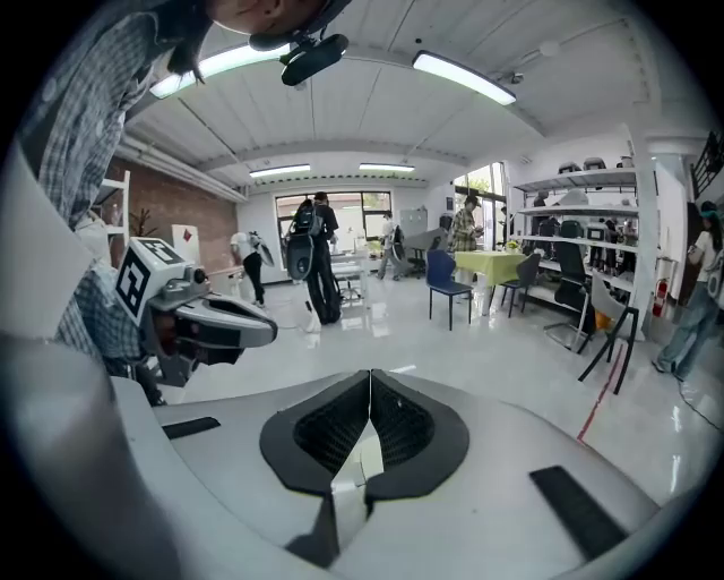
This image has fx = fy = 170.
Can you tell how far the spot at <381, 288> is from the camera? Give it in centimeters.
Roughly 355.2 cm from the viewpoint.

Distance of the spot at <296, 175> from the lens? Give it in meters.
The depth is 3.795 m.

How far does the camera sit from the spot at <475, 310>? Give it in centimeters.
It's 209.5 cm away.

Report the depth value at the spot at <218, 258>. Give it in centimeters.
320.6 cm or so.

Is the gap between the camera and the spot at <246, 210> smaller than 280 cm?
No.

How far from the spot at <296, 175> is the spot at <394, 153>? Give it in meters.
Just about 2.605 m.

